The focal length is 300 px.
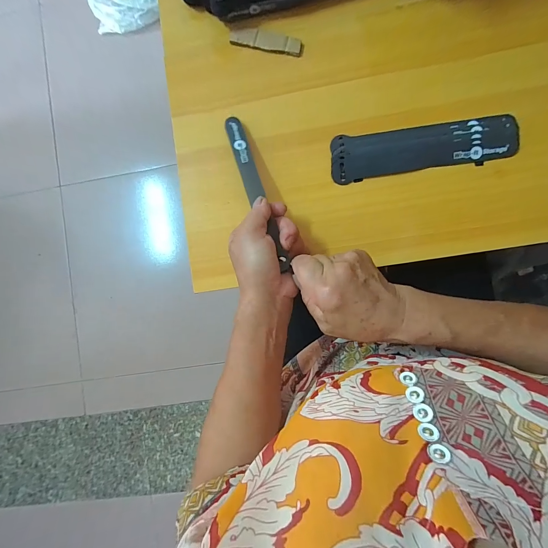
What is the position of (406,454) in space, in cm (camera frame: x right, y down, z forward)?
(8.1, 11.0, 18.0)

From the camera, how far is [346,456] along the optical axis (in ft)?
0.604

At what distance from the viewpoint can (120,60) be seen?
956mm

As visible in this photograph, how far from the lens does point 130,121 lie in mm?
1017

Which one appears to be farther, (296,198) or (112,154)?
(112,154)

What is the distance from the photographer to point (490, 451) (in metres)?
0.170

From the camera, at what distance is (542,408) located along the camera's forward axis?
0.175m

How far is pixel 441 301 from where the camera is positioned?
26.0 cm

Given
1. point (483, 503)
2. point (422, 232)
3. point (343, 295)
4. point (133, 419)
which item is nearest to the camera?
point (483, 503)

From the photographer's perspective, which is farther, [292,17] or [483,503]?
[292,17]

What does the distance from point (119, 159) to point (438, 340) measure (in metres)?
1.142

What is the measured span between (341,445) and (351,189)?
259 millimetres

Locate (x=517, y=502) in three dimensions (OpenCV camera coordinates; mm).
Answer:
(117, 110, 143)

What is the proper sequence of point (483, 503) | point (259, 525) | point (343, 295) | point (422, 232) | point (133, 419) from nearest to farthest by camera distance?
point (483, 503) < point (259, 525) < point (343, 295) < point (422, 232) < point (133, 419)

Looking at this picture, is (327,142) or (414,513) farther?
(327,142)

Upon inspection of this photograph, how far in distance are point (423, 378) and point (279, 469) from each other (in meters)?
0.119

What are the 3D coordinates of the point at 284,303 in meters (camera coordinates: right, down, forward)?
(0.010, 0.028, 0.284)

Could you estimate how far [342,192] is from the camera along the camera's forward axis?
340 mm

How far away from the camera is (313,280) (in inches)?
9.91

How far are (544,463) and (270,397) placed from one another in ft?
0.662

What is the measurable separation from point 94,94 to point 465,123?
110.7cm

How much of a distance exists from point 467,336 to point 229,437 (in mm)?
231

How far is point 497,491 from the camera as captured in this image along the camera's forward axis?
150 mm
